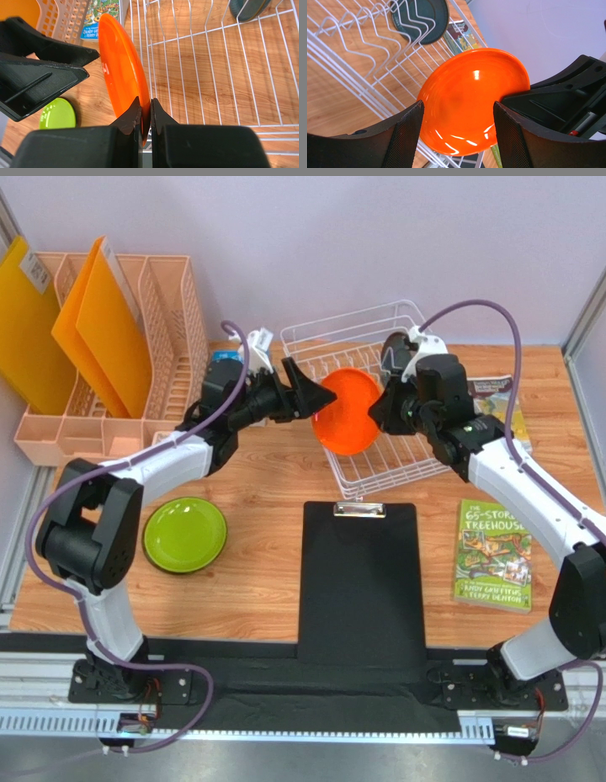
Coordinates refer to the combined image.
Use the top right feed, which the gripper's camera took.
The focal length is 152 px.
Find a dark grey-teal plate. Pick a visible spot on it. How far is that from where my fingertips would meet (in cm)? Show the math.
Where the fingertips would meet: at (457, 105), depth ≈ 14.9 cm
Dark grey-teal plate: at (440, 14), depth ≈ 33.7 cm
Ahead = object depth − fingertip depth = 33.7 − 14.9 = 18.8 cm
Right of the fingertips ≈ -4.0 cm
Down from the fingertips ≈ -17.6 cm
Total distance = √(ahead² + right² + down²) = √(18.8² + (-4.0)² + (-17.6)²) = 26.1 cm
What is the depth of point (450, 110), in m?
0.19
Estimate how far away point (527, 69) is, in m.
0.67
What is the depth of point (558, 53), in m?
0.58
